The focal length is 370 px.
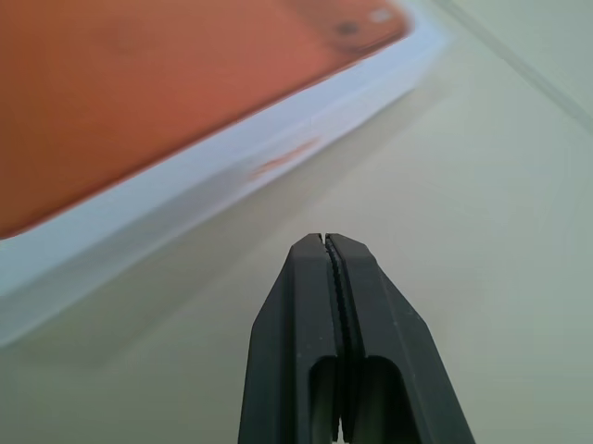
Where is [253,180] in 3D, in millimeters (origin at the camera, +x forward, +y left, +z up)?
(131, 14, 15)

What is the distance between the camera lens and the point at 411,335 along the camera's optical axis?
63 mm

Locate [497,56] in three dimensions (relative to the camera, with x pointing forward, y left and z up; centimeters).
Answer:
(20.6, -11.7, 9.4)

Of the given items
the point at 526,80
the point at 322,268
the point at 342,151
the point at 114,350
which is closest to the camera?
the point at 322,268

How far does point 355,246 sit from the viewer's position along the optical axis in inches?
3.26

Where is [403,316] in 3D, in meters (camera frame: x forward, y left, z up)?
(0.066, -0.020, -0.017)

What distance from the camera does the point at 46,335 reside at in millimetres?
102

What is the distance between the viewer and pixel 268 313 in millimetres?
68

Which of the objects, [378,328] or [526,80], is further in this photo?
[526,80]

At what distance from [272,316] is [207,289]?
5.3 cm

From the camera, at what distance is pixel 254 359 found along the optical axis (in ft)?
0.200

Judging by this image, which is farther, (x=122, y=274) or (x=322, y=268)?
(x=122, y=274)

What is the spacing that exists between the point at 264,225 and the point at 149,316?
0.154 feet

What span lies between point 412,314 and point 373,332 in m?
0.011

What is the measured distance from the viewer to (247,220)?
0.416ft

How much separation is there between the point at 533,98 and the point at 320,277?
19.7 centimetres

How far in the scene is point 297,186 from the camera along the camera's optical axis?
0.450 ft

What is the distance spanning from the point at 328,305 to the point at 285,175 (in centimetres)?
7.8

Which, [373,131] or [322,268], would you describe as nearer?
[322,268]

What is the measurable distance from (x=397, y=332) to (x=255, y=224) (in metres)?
0.075

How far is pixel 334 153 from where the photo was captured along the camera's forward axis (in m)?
0.147

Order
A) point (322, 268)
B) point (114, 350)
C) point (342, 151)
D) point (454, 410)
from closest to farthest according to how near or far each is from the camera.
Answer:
point (454, 410)
point (322, 268)
point (114, 350)
point (342, 151)

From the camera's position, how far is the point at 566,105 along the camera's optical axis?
20.4 centimetres
